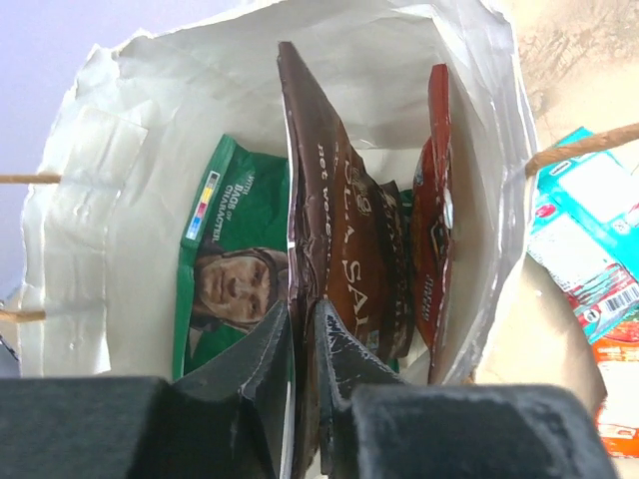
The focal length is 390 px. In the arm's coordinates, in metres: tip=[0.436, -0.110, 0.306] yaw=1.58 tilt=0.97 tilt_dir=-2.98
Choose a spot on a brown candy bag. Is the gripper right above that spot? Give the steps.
Brown candy bag: at (346, 254)
Spot straight below the gripper: (370, 298)
Error right in the picture ≈ 0.012 m (as if seen from straight overhead; perspective puts the point's pixel left of the landing spot)
Error up in the picture ≈ 0.023 m
Picture right, in the arm's axes = (cos(yaw), sin(yaw)) = (cos(1.58), sin(1.58)) = (-0.009, 1.000)
Picture up, in the arm's axes = (-sin(yaw), cos(yaw)) = (-1.000, -0.009)
Move = error right × picture right + error up × picture up = 0.012 × (-0.009, 1.000) + 0.023 × (-1.000, -0.009) = (-0.023, 0.012) m
Goal = tip + move = (0.436, -0.110) + (-0.023, 0.012) = (0.413, -0.098) m
Length of the move = √((-0.023)² + 0.012²) = 0.026 m
Lined up (within 0.02 m)? 0.026 ≥ 0.02, so no
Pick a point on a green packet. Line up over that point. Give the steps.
Green packet: at (234, 259)
Spot straight below the gripper: (370, 298)
Error right in the picture ≈ -0.103 m
Error up in the picture ≈ 0.034 m
Picture right, in the arm's axes = (cos(yaw), sin(yaw)) = (cos(1.58), sin(1.58)) = (-0.009, 1.000)
Picture up, in the arm's axes = (-sin(yaw), cos(yaw)) = (-1.000, -0.009)
Move = error right × picture right + error up × picture up = -0.103 × (-0.009, 1.000) + 0.034 × (-1.000, -0.009) = (-0.033, -0.103) m
Goal = tip + move = (0.436, -0.110) + (-0.033, -0.103) = (0.403, -0.213) m
Length of the move = √((-0.033)² + (-0.103)²) = 0.108 m
Lined up already (within 0.02 m)? 0.108 ≥ 0.02, so no
